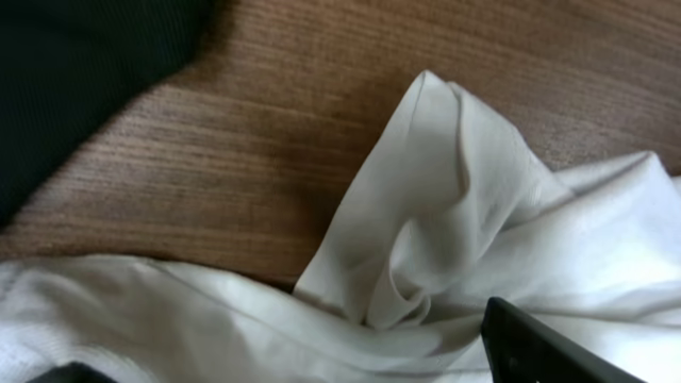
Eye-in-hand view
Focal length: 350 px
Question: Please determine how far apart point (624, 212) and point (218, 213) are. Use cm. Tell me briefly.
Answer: Somewhere around 14.0 cm.

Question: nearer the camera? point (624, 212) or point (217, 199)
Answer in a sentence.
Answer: Point (217, 199) sits closer.

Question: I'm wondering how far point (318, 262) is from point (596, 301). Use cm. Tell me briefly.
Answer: Straight line: 11.1 cm.

